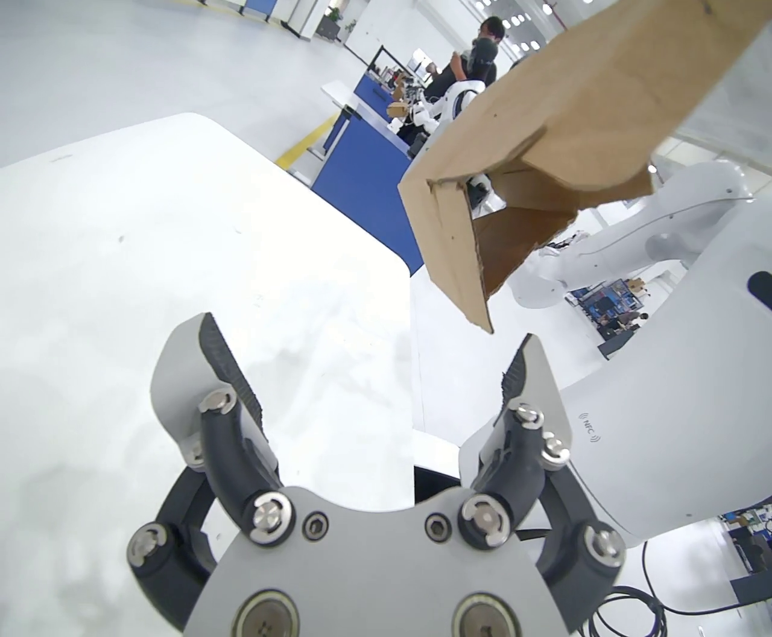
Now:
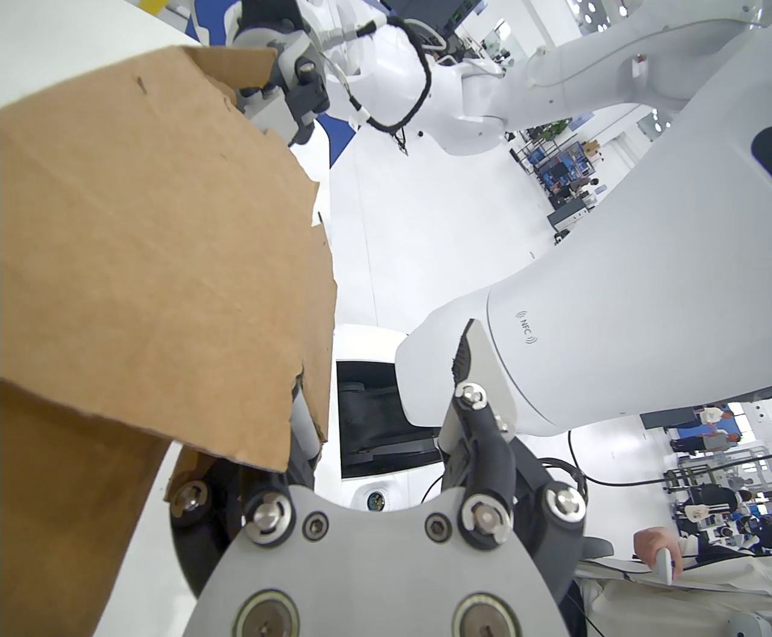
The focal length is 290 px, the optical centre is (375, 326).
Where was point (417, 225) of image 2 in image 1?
[465, 344]
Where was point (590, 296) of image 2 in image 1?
[642, 401]
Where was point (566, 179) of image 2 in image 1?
[613, 312]
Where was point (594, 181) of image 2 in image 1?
[644, 315]
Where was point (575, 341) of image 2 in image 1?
[635, 440]
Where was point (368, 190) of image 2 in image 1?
[422, 311]
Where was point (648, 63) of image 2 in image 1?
[667, 229]
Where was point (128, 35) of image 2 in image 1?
[291, 197]
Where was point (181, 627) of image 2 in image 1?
out of view
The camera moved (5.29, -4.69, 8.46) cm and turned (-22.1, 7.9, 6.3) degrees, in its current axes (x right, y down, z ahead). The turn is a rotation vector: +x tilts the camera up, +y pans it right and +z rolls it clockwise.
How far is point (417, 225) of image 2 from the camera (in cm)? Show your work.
In image 1: (465, 344)
Lens distortion: small
Without the rotation = (465, 344) rotated by (22.1, -7.9, -6.3) degrees = (421, 222)
Shift in x = 421 - 417 = 4 px, too small to triangulate
Depth ≈ 233.0 cm
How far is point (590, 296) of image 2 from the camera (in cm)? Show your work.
In image 1: (642, 401)
Lens distortion: too large to triangulate
Depth ≈ 27.0 cm
